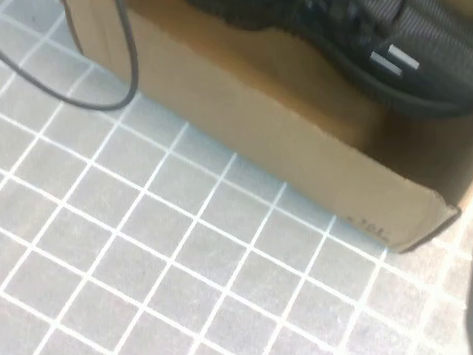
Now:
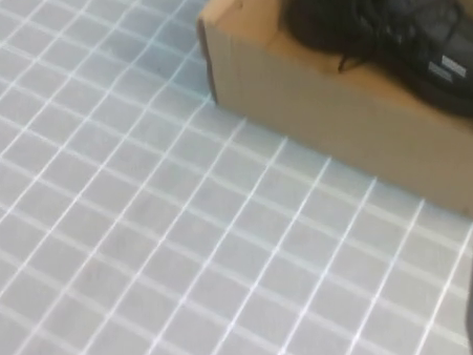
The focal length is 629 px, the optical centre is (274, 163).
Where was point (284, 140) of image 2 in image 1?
[186, 124]
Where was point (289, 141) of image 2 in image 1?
[191, 127]
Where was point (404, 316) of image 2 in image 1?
[311, 342]
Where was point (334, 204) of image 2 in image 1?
[241, 206]
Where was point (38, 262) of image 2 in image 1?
out of view
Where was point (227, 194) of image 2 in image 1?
[114, 190]
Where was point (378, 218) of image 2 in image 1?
[289, 225]
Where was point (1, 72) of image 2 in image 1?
out of view
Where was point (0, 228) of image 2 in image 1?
out of view
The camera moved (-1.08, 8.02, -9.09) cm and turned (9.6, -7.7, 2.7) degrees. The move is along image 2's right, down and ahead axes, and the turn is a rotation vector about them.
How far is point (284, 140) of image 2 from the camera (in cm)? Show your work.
In image 1: (186, 124)
Lens distortion: small
Without the rotation = (186, 124) rotated by (-9.6, 7.7, -2.7) degrees = (272, 232)
Shift in y = 232 − 140 = 92 px
Pixels from centre = 232 − 163 = 69 px
Depth = (focal length × move down − pixels from centre × move ahead) / shift = (629 × 8.02 − 69 × (-9.09)) / 92 = (5044.58 − (-627.21)) / 92 = 5671.79 / 92 = 61.6 cm
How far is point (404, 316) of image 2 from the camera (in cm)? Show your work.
In image 1: (311, 342)
Lens distortion: small
Without the rotation = (311, 342) rotated by (-9.6, 7.7, -2.7) degrees = (414, 463)
Shift in y = 463 − 316 = 147 px
Pixels from centre = 463 − 163 = 300 px
Depth = (focal length × move down − pixels from centre × move ahead) / shift = (629 × 8.02 − 300 × (-9.09)) / 147 = (5044.58 − (-2727)) / 147 = 7771.58 / 147 = 52.9 cm
